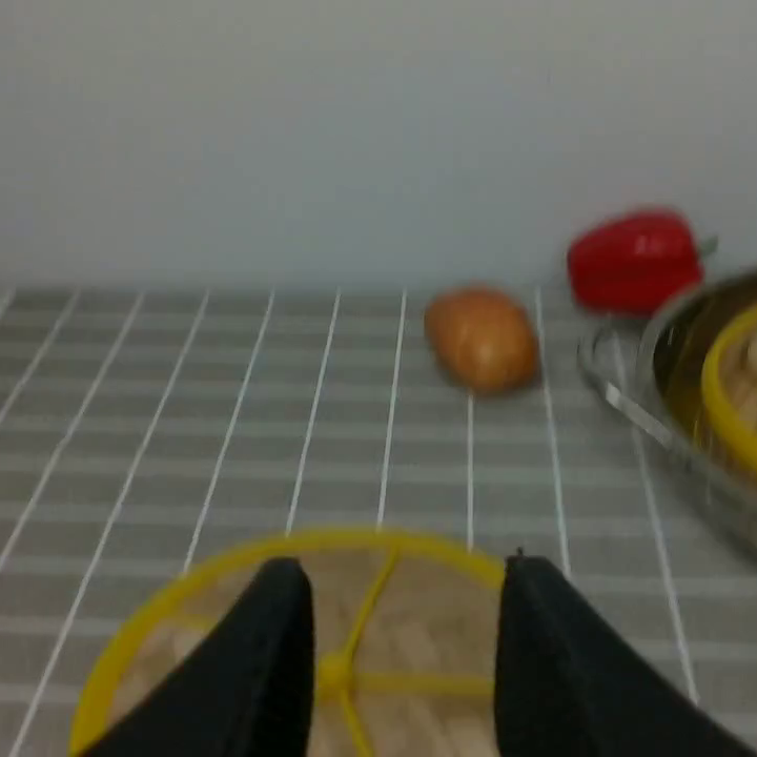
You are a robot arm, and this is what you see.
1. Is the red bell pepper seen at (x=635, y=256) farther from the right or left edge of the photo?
Left.
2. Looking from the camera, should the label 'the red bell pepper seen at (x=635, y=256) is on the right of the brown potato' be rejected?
No.
